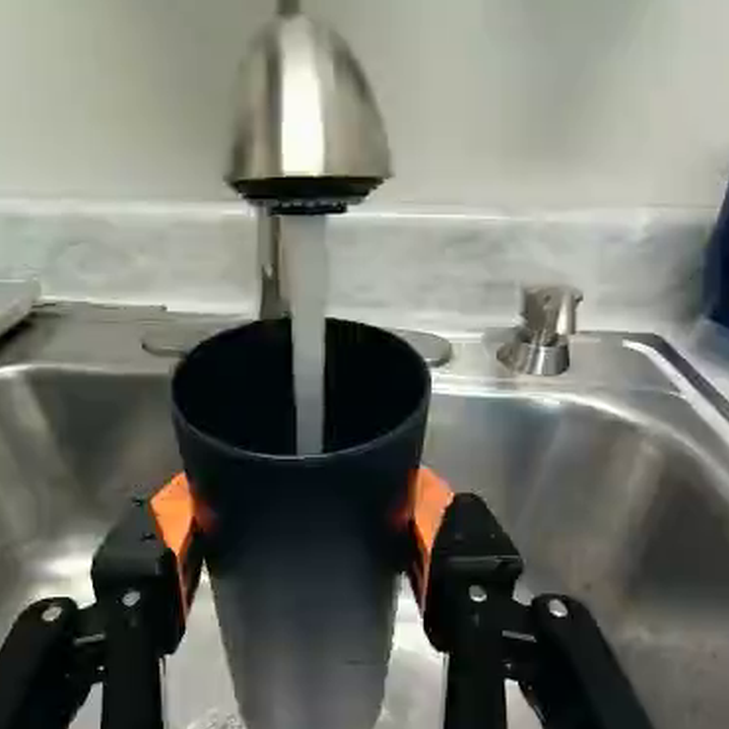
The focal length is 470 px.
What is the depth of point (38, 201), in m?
0.459
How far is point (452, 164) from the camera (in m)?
0.400
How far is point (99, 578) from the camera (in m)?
0.120
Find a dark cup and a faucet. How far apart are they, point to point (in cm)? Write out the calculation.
Dark cup: at (306, 532), depth ≈ 11.1 cm
Faucet: at (538, 349), depth ≈ 35.4 cm
Difference in the image plane ≈ 19.1 cm
Depth difference = 35.4 - 11.1 = 24.3 cm
Distance = sqrt(difference in the image plane^2 + depth difference^2) = sqrt(19.1^2 + 24.3^2) = 30.9 cm
